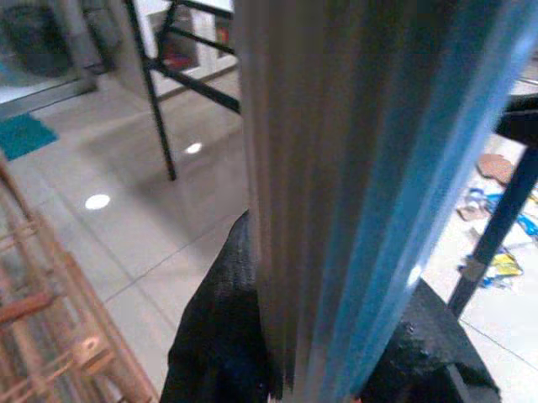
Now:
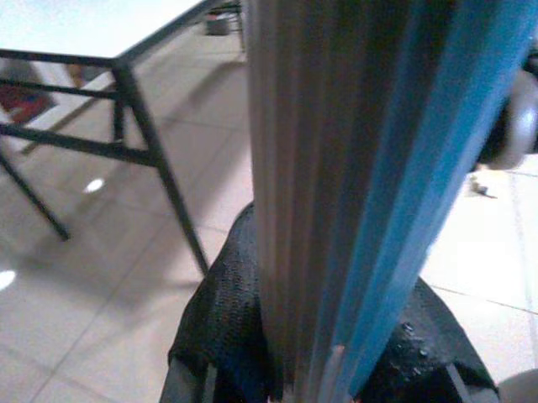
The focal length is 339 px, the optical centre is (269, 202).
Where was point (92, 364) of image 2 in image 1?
[164, 288]
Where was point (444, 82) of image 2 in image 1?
on the gripper
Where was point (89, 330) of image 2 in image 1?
[170, 260]
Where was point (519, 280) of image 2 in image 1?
out of view
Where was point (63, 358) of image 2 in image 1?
[144, 273]
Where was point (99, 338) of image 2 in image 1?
[176, 270]
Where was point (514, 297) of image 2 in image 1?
out of view
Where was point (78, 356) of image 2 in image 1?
[156, 277]
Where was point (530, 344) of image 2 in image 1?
out of view
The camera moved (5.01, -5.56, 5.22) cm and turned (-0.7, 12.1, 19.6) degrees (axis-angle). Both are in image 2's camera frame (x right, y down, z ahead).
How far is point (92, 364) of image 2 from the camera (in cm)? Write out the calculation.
In image 1: (164, 288)
Lens distortion: small
With the camera's turn undone = (164, 288) rotated by (0.7, -12.1, -19.6) degrees = (120, 336)
Parallax in x = 120 - 92 = 28 px
Pixels from centre = 120 - 269 = -149 px
Depth = (focal length × move right - pixels from centre × move ahead) / parallax = (339 × 5.01 - (-149) × 5.22) / 28 = (1698.39 - (-777.78)) / 28 = 2476.17 / 28 = 88.4 cm
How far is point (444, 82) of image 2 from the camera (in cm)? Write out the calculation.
In image 1: it moves with the camera, so can't triangulate
Depth ≈ 3.9 cm
